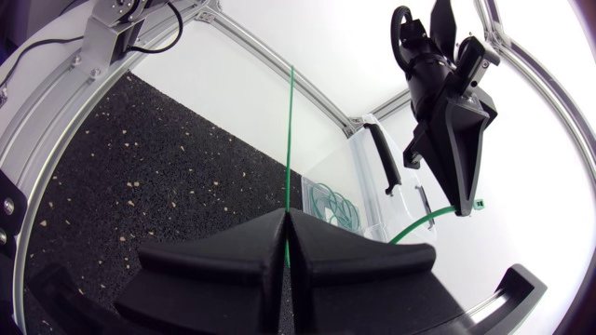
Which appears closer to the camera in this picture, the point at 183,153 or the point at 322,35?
the point at 183,153

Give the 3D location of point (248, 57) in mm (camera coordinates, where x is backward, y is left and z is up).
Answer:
(-526, 112, 273)

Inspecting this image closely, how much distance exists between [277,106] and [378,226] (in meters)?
0.37

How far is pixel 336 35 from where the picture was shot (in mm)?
551

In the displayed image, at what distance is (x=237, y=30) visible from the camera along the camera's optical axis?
50.3cm

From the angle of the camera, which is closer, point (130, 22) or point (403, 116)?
point (130, 22)

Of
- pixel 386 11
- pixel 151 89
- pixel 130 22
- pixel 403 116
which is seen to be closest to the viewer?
pixel 130 22

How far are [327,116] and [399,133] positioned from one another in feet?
0.90

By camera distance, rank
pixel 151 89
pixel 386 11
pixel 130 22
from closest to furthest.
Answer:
pixel 130 22 < pixel 151 89 < pixel 386 11

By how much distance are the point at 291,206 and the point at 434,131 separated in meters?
0.26

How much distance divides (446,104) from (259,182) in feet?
0.89

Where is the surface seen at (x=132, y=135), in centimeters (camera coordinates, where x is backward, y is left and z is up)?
(-20.0, 18.5, 2.6)

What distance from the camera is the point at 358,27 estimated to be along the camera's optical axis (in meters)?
0.52

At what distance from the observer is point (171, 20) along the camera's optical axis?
298mm

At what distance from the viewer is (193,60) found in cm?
35.5

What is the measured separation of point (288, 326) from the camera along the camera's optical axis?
0.720 feet

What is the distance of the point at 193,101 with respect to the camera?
31.1cm

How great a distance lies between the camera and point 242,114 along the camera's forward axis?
0.39 metres

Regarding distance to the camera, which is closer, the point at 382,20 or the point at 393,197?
the point at 393,197

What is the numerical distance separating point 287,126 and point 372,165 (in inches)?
10.24

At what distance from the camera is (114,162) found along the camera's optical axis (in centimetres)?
17.0

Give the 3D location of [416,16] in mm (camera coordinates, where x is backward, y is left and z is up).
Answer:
(-465, -400, 443)

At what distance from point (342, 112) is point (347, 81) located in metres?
0.13
